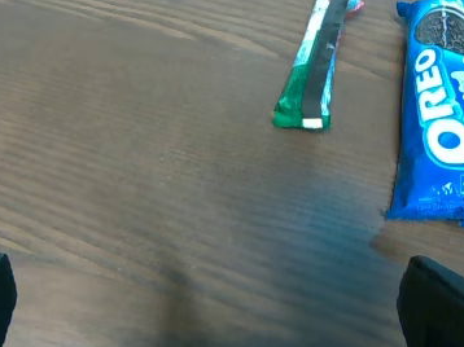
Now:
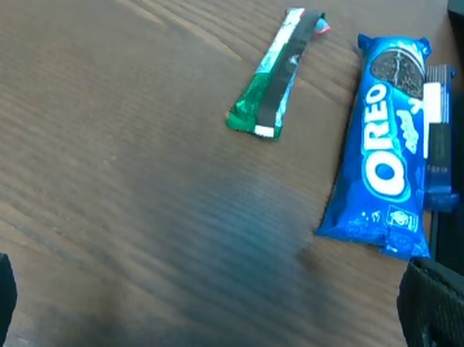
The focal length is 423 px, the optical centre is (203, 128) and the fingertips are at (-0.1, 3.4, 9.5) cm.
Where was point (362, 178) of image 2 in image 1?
[426, 151]
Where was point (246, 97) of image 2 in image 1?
[288, 93]
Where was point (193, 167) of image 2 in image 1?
[247, 172]
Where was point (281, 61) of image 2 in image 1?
[317, 49]
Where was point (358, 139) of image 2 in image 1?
[414, 111]
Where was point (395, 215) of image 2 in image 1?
out of view
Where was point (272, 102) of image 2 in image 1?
[315, 93]
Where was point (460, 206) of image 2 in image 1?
out of view
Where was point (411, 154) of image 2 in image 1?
out of view
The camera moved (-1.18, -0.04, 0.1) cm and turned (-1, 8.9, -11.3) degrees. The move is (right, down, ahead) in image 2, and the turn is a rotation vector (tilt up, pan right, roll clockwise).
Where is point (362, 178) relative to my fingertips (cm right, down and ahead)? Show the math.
In image 1: (426, 151)
Lens distortion: small
Without the rotation = (426, 151) rotated by (1, -8.9, 11.3) degrees = (341, 177)
Disparity in x = 341 - 362 = -21 px
Pixels from centre = 341 - 203 = 138 px
Depth = (focal length * move right - pixels from centre * move ahead) / disparity = (423 * (-1.18) - 138 * 0.1) / (-21) = (-499.14 - 13.8) / (-21) = -512.94 / (-21) = 24.4 cm
Right of the camera = (x - centre x) * depth / focal length = (362 - 203) * 24.4 / 423 = 9.2 cm
Down from the camera = (y - centre y) * depth / focal length = (178 - 128) * 24.4 / 423 = 2.9 cm
From the fingertips = (right, down, depth) - fingertips = (9.2, 2.9, 24.4) - (-0.1, 3.4, 9.5) = (9.3, -0.5, 14.9) cm
Between the fingers? no
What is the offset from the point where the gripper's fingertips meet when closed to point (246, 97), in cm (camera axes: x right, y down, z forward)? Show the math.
In image 1: (288, 93)
Lens distortion: small
Without the rotation = (288, 93) rotated by (1, -8.9, 11.3) degrees = (227, 97)
Disparity in x = 227 - 246 = -19 px
Pixels from centre = 227 - 203 = 24 px
Depth = (focal length * move right - pixels from centre * move ahead) / disparity = (423 * (-1.18) - 24 * 0.1) / (-19) = (-499.14 - 2.4) / (-19) = -501.54 / (-19) = 26.4 cm
Right of the camera = (x - centre x) * depth / focal length = (246 - 203) * 26.4 / 423 = 2.7 cm
Down from the camera = (y - centre y) * depth / focal length = (97 - 128) * 26.4 / 423 = -1.9 cm
From the fingertips = (right, down, depth) - fingertips = (2.7, -1.9, 26.4) - (-0.1, 3.4, 9.5) = (2.8, -5.3, 16.9) cm
Between the fingers? no
